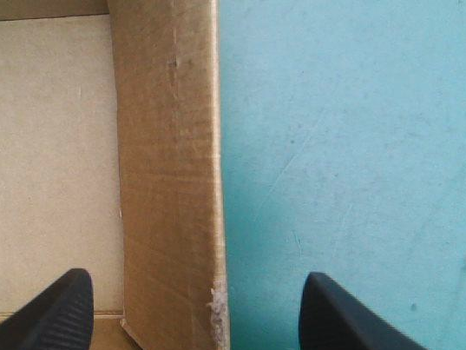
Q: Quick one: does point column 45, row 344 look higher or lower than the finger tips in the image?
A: Point column 45, row 344 is lower in the image.
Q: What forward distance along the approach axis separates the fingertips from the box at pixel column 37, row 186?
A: The fingertips would come level with the box after a forward move of 135 mm.
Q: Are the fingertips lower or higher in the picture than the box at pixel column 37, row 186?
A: In the picture, the fingertips appear lower than the box at pixel column 37, row 186.
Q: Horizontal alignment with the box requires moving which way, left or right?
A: Relative to my fingers, the box is on my left.
